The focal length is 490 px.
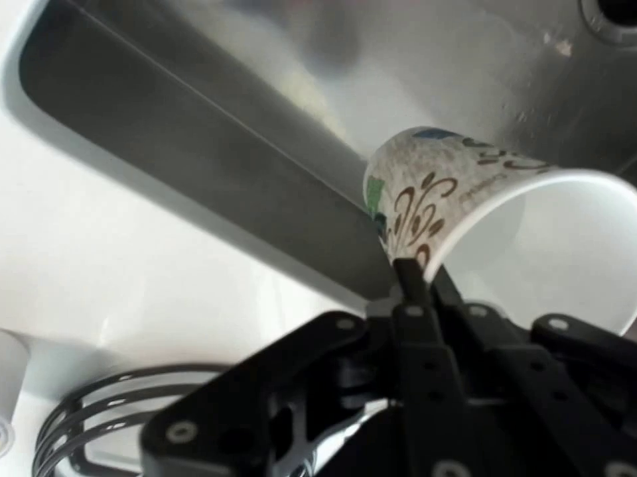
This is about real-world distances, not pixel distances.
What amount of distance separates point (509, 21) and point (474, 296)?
24.4 cm

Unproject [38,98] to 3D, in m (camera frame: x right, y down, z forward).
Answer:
(-0.112, -0.056, 0.197)

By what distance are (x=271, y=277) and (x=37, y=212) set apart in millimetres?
103

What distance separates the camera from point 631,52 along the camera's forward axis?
382mm

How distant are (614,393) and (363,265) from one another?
227 mm

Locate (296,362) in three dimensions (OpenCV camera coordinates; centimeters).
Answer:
(-0.5, 2.7, 10.4)

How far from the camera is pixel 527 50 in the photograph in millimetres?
368

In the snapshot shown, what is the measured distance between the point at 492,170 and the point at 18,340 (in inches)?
8.93

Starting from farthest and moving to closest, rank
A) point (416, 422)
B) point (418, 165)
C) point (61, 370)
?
point (61, 370) > point (418, 165) > point (416, 422)

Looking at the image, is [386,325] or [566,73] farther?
[566,73]

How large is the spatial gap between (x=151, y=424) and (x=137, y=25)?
0.302 m

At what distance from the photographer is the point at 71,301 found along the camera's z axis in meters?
0.228

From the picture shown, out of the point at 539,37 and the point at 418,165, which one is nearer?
the point at 418,165

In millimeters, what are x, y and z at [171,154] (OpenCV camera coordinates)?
(-75, -43, 252)

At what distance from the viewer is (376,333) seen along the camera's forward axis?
126 mm

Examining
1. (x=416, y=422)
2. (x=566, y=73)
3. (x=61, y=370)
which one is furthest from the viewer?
(x=566, y=73)

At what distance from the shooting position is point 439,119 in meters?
0.391

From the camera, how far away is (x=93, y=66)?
27.8 cm

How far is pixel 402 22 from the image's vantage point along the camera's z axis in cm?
34.3

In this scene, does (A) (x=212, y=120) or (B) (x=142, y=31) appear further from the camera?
(A) (x=212, y=120)

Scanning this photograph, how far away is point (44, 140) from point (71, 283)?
69 mm

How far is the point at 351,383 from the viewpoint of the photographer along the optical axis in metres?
0.122

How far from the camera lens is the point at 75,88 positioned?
235 millimetres
